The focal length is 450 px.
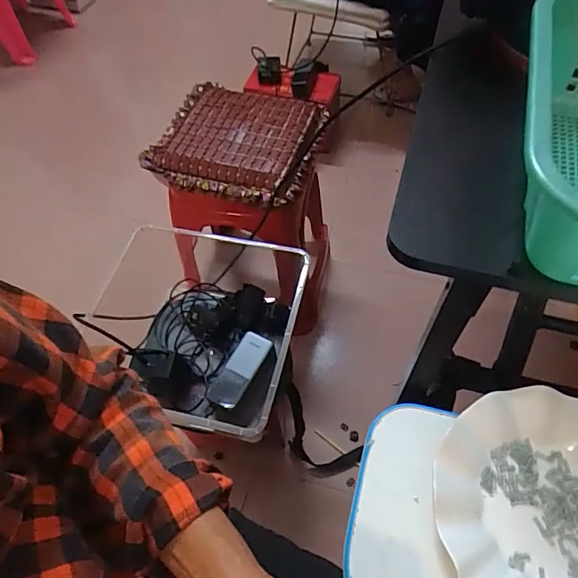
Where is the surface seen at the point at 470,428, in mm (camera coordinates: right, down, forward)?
(152, 117, 371)

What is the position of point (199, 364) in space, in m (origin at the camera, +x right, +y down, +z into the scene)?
(-0.152, 0.129, 0.768)

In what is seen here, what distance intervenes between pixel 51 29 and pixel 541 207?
2.291 meters

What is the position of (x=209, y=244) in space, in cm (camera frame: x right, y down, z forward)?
(-18.7, -10.5, 108.2)

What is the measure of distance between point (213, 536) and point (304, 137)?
0.778 meters

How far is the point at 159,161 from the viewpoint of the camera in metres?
0.868

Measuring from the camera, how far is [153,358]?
2.250 feet

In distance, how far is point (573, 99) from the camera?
462 millimetres

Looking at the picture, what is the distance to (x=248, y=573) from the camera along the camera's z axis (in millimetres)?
271

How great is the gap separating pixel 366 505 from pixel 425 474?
0.054 metres

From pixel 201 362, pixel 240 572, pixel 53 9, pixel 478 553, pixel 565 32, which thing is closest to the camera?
pixel 240 572

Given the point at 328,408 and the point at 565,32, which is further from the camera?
the point at 328,408

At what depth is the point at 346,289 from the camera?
1326 millimetres

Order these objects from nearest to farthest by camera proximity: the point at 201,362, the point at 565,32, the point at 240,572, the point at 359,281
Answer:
the point at 240,572
the point at 565,32
the point at 201,362
the point at 359,281

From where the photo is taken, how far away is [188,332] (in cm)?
80.7

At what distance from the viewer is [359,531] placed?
34.9cm

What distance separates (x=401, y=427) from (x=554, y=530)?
0.134m

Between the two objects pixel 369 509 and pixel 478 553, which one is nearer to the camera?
pixel 478 553

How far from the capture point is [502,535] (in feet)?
1.093

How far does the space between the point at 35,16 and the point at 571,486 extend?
2.492 meters

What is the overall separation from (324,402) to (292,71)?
3.484ft

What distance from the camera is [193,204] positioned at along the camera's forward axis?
89.2cm

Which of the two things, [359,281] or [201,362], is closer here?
[201,362]
